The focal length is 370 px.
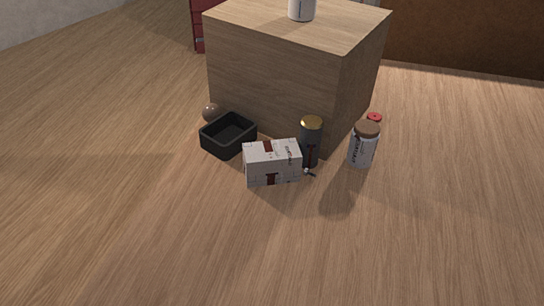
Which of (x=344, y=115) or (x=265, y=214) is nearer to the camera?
(x=265, y=214)

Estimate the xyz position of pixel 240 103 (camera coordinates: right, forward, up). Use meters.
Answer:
(-0.086, 1.008, 0.132)

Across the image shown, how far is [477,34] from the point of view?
4.269ft

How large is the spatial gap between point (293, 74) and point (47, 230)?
1.319 m

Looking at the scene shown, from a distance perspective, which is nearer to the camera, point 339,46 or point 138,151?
point 339,46

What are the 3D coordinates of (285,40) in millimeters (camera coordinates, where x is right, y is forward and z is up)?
(28, 813, 244)

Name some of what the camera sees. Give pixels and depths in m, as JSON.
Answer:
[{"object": "ball", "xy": [210, 111], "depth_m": 1.016}, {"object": "tray", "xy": [226, 133], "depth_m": 1.021}, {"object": "jar", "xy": [363, 143], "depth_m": 0.878}, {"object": "gear", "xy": [374, 116], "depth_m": 1.096}]

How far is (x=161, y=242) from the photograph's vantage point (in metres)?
0.761

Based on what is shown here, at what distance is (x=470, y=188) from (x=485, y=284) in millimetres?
255

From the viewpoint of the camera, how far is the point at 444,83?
124.6cm

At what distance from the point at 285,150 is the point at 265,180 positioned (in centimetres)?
8.3

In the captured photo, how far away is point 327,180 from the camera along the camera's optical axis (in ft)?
2.971

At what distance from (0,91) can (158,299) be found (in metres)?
2.311

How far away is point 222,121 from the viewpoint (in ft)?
3.315

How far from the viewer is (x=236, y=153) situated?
957mm

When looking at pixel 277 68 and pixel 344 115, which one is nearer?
pixel 277 68

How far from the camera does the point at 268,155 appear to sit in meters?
0.845

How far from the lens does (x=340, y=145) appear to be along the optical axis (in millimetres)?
1002
